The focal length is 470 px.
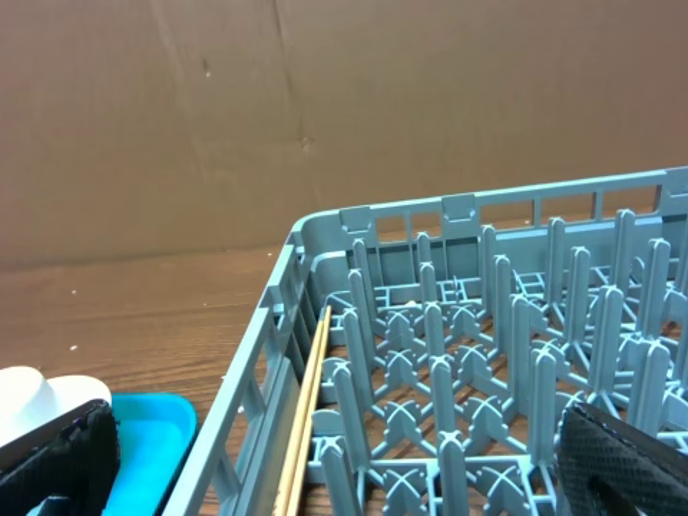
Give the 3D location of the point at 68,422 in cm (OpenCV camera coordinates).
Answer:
(-4.8, 2.9, 8.0)

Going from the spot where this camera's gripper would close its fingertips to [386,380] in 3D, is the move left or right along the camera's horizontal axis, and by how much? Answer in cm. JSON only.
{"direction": "right", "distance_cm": 3.5}

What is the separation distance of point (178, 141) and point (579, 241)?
0.49 metres

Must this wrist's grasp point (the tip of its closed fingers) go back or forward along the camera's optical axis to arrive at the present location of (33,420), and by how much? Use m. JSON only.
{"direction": "forward", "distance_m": 0.188}

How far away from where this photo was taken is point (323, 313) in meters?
0.41

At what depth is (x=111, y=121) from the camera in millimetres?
608

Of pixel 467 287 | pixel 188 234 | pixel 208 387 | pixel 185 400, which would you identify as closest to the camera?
pixel 185 400

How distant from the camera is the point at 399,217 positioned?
0.46 metres

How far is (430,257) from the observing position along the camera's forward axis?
44.0 cm

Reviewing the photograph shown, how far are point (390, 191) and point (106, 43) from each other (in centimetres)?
39.7

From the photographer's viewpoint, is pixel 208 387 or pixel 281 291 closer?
pixel 281 291

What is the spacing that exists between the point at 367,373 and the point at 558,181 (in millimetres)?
380

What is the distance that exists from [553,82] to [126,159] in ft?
1.80

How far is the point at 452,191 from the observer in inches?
23.57

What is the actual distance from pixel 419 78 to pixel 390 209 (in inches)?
8.11

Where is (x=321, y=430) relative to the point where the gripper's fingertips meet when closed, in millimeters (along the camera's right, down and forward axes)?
(-13, 80, 213)

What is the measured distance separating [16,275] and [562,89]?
0.82m

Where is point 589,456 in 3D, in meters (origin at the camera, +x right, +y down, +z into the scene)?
(0.045, 0.036, 0.085)

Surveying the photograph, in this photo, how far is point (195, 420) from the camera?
1.136ft

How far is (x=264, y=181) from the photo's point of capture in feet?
2.04

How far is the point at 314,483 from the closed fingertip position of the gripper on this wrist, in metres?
0.22

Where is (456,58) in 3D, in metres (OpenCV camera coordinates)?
(0.128, -0.227, 0.528)

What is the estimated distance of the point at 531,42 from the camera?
512 mm

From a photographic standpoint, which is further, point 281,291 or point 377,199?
point 377,199

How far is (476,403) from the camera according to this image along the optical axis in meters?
0.33

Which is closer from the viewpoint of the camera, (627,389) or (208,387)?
(627,389)

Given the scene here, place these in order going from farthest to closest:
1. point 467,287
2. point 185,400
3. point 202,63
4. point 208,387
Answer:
point 202,63 → point 467,287 → point 208,387 → point 185,400
